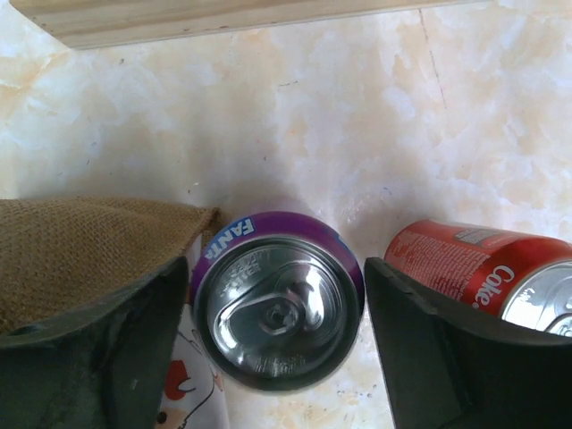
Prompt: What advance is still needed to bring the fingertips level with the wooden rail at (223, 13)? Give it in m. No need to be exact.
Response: 0.13 m

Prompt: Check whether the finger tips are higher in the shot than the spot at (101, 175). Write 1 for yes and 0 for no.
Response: 0

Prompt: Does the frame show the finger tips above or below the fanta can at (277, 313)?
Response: above

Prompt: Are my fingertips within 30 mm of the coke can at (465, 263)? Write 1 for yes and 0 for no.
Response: 0

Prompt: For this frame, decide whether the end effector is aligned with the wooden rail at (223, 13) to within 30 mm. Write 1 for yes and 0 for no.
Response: 0

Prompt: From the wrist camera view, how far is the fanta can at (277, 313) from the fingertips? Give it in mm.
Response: 36 mm

